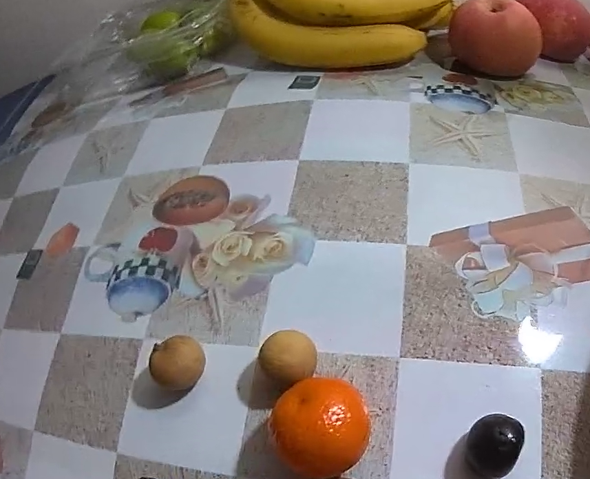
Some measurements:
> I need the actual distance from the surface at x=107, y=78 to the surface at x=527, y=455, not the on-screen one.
47.1 cm
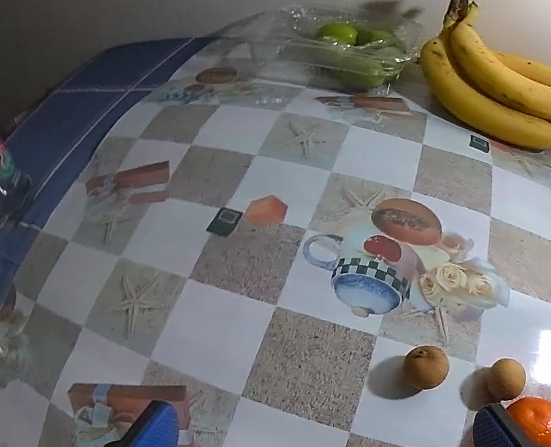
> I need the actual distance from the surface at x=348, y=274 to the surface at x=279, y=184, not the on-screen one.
9.6 cm
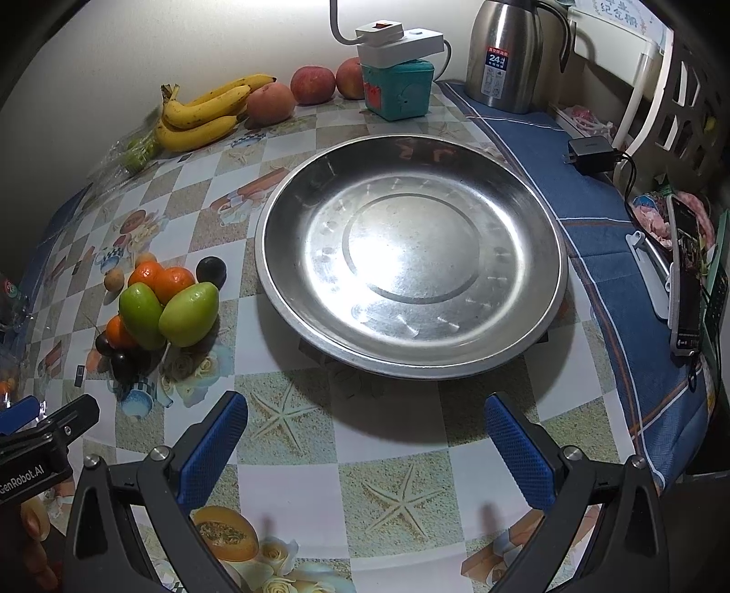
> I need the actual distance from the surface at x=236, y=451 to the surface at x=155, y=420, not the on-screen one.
8.0 cm
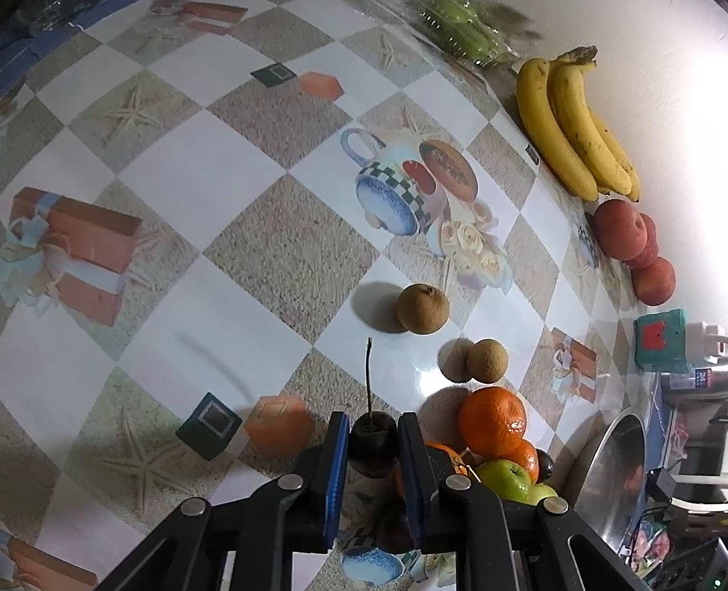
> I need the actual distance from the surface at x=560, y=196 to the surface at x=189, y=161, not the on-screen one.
31.9 cm
